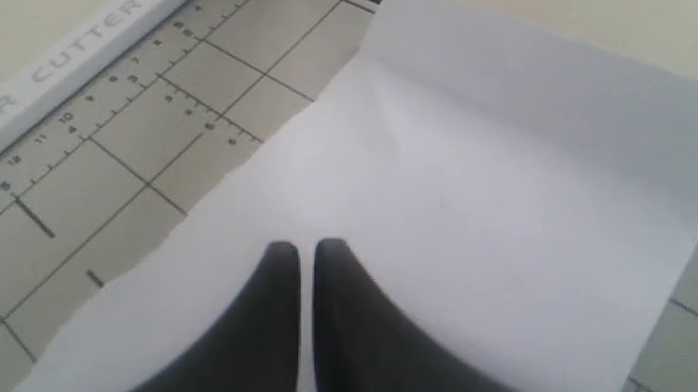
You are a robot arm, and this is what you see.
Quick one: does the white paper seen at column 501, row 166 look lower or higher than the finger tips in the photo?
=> Higher.
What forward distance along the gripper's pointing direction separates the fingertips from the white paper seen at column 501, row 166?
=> 3.8 centimeters.
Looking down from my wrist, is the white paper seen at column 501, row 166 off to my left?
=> No.
